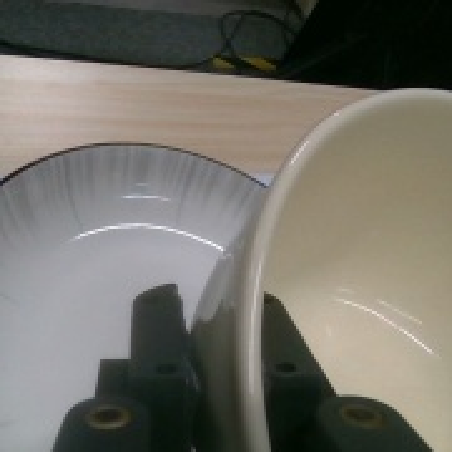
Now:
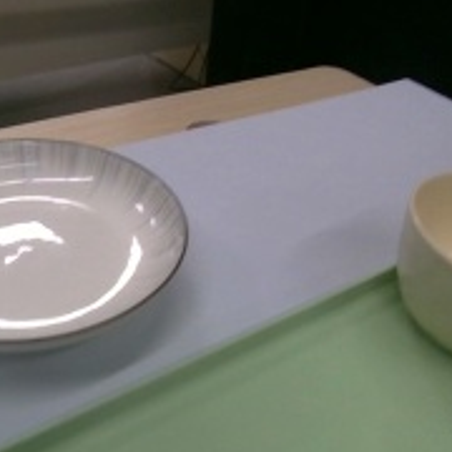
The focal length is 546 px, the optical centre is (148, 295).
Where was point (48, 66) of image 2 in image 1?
out of view
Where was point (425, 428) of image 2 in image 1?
out of view
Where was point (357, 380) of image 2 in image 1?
out of view
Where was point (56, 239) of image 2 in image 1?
hidden
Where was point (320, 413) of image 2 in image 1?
out of view
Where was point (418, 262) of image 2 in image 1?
out of view
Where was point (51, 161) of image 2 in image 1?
[227, 206]
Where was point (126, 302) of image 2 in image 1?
out of view
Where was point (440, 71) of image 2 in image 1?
out of view
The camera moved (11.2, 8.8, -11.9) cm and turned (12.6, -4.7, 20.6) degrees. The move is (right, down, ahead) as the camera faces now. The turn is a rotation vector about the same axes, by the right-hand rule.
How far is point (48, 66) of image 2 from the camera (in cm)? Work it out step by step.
Same point in image 1: out of view, so can't triangulate
Depth by eye ≈ 147.9 cm
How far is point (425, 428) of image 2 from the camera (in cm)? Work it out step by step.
Same point in image 1: out of view, so can't triangulate
Depth by eye ≈ 25.4 cm
